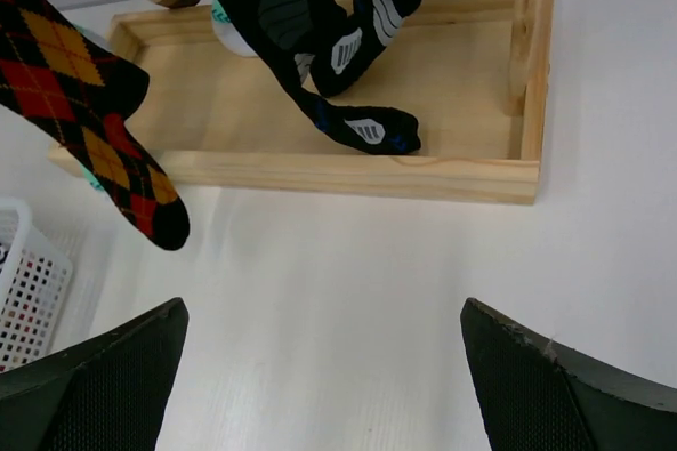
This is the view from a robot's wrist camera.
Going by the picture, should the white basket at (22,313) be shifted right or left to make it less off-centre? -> right
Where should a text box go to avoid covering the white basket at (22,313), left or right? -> right
